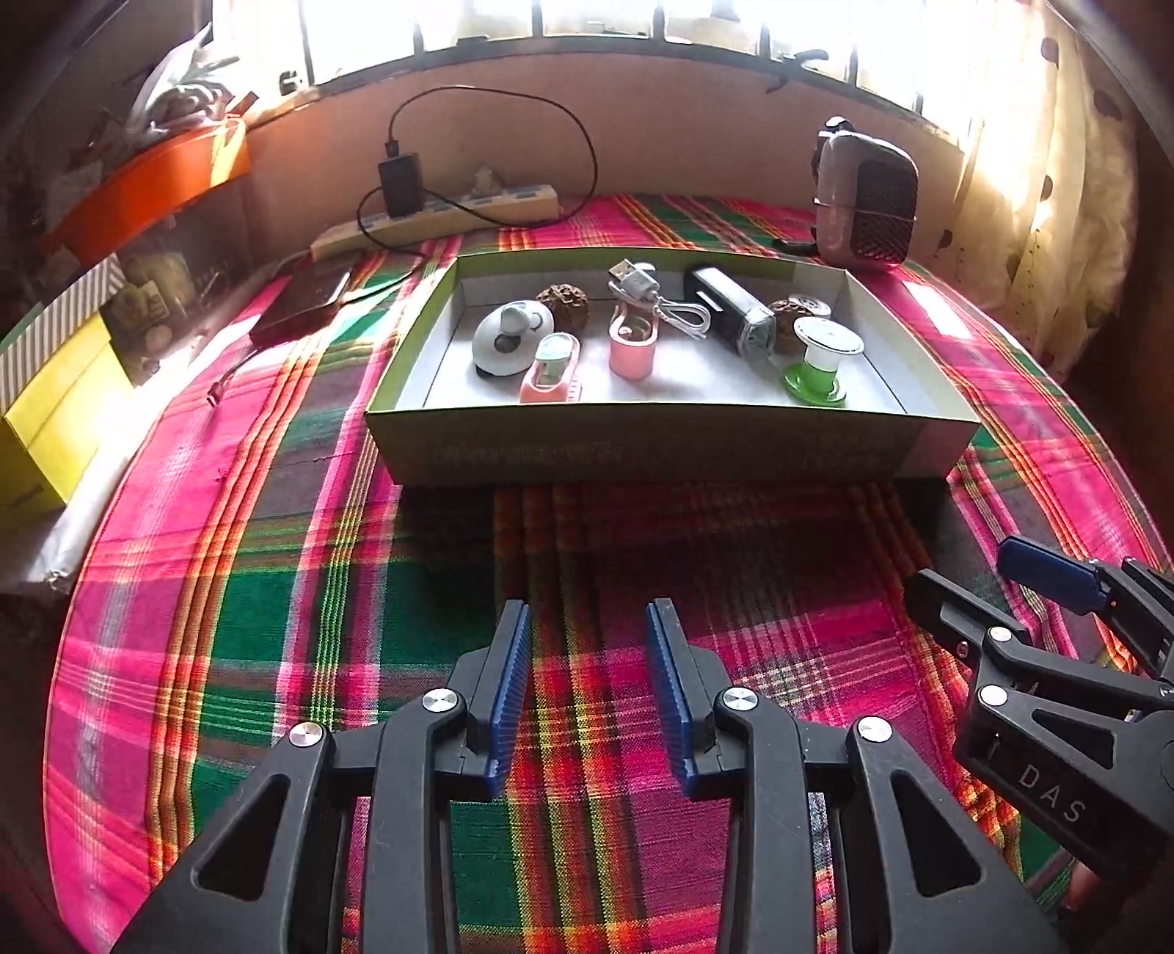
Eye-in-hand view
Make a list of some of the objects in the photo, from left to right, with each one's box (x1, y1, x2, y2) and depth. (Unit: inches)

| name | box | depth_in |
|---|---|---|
| white power strip | [310, 185, 560, 261] | 14.3 |
| black power adapter | [379, 144, 423, 218] | 13.0 |
| white round plastic object | [472, 300, 554, 376] | 7.5 |
| pink plastic container | [519, 335, 580, 403] | 6.3 |
| brown pine cone | [536, 284, 589, 335] | 8.1 |
| white USB cable | [609, 260, 711, 339] | 7.9 |
| pink plastic container | [609, 308, 659, 381] | 7.6 |
| black rectangular device | [685, 266, 776, 360] | 7.7 |
| green and white spool | [784, 316, 864, 407] | 7.3 |
| white round plastic object | [794, 316, 864, 373] | 6.6 |
| gray portable speaker | [815, 118, 919, 268] | 10.2 |

